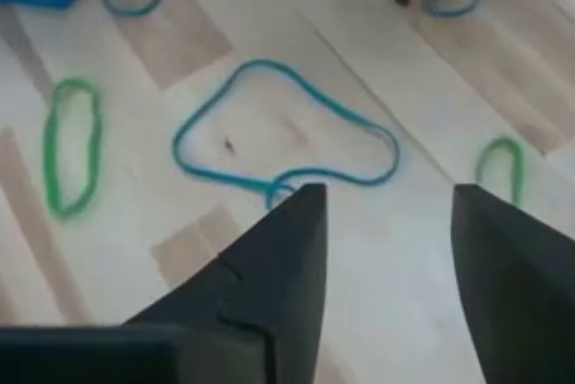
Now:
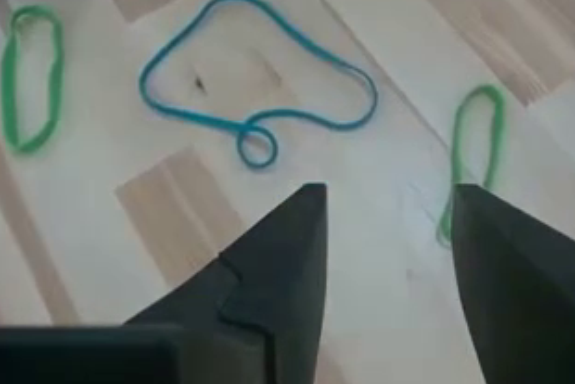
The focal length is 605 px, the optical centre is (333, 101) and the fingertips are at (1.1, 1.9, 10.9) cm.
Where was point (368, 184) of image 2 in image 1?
[391, 234]
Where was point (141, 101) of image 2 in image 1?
[175, 164]
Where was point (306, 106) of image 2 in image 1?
[332, 164]
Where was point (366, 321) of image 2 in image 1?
[386, 355]
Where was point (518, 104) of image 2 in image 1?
[536, 154]
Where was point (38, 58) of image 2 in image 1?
[77, 127]
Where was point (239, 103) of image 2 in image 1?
[268, 163]
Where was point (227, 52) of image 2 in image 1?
[255, 116]
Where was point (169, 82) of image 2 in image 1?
[201, 145]
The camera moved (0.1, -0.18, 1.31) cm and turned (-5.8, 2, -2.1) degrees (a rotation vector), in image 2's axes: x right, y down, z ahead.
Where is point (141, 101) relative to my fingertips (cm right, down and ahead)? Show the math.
Match in image 1: (175, 164)
Lens distortion: small
Corrected for the turn = (175, 164) rotated by (5.8, -2, 2.1) degrees = (152, 97)
Disparity in x = 152 - 141 = 11 px
Pixels from centre = 152 - 333 = -181 px
Depth = (focal length · move right - pixels from centre · move ahead) / disparity = (605 · 0.1 - (-181) · 1.31) / 11 = (60.5 - (-237.11)) / 11 = 297.61 / 11 = 27.1 cm
Right of the camera = (x - centre x) · depth / focal length = (141 - 333) · 27.1 / 605 = -8.6 cm
Down from the camera = (y - centre y) · depth / focal length = (101 - 101) · 27.1 / 605 = 0.0 cm
Offset = (right, down, depth) - fingertips = (-8.6, 0.0, 27.1) - (1.1, 1.9, 10.9) = (-9.7, -1.9, 16.2) cm
Between the fingers? no
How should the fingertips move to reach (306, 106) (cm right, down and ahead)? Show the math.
Match in image 1: (332, 164)
Lens distortion: small
Corrected for the turn = (332, 164) rotated by (5.8, -2, 2.1) degrees = (310, 102)
Disparity in x = 310 - 306 = 4 px, too small to triangulate
Depth by eye ≈ 28.2 cm
Right of the camera = (x - centre x) · depth / focal length = (306 - 333) · 28.2 / 605 = -1.3 cm
Down from the camera = (y - centre y) · depth / focal length = (106 - 101) · 28.2 / 605 = 0.2 cm
Offset = (right, down, depth) - fingertips = (-1.3, 0.2, 28.2) - (1.1, 1.9, 10.9) = (-2.4, -1.7, 17.3) cm
Between the fingers? no
